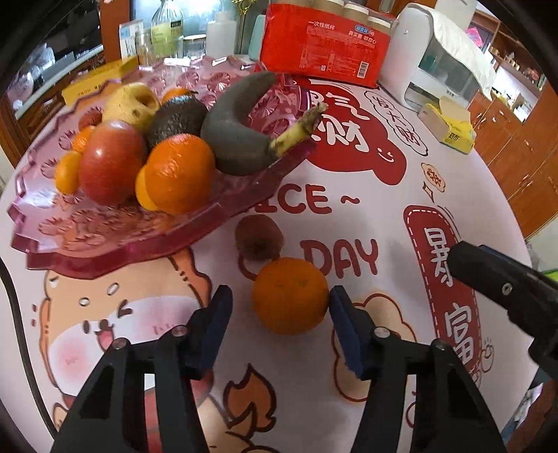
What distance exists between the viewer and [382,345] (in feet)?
0.217

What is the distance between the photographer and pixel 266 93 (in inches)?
6.68

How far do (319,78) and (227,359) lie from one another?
1.578ft

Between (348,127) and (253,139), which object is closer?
(253,139)

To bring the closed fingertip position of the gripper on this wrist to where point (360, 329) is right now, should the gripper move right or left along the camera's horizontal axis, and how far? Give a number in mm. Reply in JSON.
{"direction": "right", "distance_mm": 34}

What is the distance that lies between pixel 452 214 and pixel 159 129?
13.68 inches

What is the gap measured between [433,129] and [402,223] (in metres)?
0.339

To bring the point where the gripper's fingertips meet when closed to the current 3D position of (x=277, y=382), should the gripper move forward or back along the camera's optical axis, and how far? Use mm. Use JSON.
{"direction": "back", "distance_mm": 18}

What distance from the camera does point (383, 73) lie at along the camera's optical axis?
37.3 cm

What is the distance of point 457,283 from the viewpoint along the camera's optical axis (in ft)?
0.557

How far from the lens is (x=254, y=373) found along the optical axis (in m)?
0.113

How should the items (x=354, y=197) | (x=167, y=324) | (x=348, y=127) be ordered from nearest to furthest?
(x=167, y=324)
(x=354, y=197)
(x=348, y=127)

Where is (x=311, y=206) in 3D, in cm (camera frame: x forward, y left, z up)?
(18.0, -2.9, 2.6)

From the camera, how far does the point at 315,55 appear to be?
11.31 inches

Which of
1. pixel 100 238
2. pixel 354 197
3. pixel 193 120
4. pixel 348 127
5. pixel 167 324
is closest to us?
pixel 100 238

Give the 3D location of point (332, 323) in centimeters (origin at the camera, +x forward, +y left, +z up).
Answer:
(13.6, -3.7, -6.0)

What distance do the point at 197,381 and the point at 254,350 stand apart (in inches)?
1.70

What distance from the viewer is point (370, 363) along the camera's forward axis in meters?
0.062

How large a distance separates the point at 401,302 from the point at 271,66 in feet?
1.348

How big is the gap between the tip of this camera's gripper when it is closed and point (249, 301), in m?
0.021

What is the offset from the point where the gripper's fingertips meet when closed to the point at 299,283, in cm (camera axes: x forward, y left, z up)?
(-2.3, -1.1, 1.1)

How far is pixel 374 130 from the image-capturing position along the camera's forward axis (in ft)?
0.891

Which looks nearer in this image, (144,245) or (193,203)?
(144,245)

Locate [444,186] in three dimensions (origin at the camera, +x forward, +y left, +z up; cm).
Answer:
(24.6, -25.2, 7.5)

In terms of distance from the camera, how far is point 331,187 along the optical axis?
19.5cm

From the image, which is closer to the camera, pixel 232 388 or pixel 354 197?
pixel 232 388

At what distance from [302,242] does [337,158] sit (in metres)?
0.115
